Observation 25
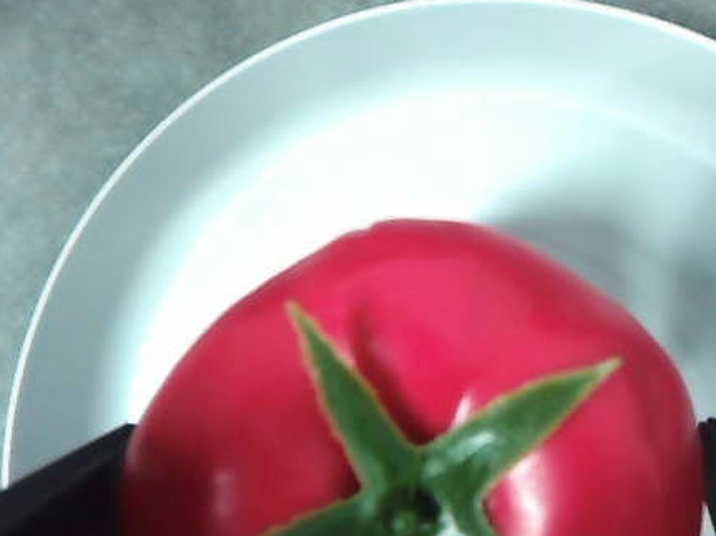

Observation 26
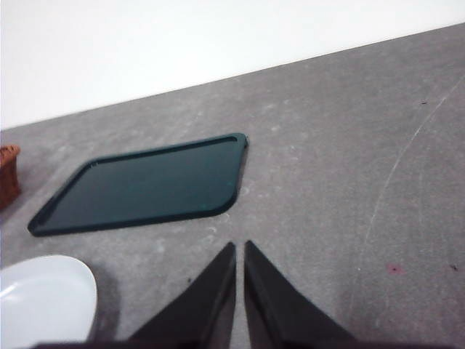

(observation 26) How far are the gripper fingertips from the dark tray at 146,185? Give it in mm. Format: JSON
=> {"answer_mm": 317}
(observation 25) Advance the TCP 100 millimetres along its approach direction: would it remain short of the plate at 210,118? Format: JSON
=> {"answer": false}
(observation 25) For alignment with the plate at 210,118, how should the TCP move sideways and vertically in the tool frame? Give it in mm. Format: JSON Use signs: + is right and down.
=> {"right_mm": -44, "down_mm": -44}
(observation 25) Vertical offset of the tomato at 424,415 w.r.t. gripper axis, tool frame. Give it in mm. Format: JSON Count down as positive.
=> {"down_mm": -26}
